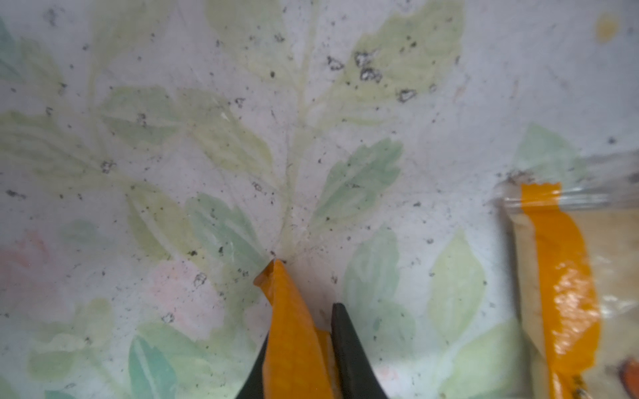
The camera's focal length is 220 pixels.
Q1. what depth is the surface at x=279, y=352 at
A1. 6 centimetres

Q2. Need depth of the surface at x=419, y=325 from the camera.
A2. 10 centimetres

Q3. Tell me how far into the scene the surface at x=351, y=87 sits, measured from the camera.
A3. 8 centimetres

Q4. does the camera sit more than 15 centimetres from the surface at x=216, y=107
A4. Nope

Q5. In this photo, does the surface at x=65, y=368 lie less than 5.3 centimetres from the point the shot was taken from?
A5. Nope

